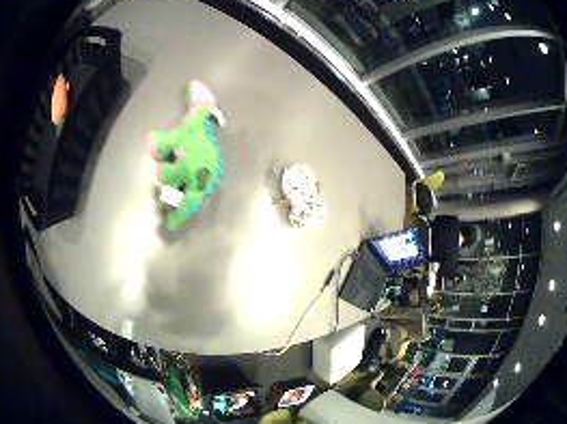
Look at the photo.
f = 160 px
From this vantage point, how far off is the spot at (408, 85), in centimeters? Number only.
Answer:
134.4
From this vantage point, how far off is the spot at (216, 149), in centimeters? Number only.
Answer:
29.7
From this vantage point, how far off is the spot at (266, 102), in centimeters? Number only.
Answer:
39.2
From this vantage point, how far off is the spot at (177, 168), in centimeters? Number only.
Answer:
24.5
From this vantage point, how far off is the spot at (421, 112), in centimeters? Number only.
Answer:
160.0
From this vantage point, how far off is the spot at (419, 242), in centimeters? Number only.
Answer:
51.9
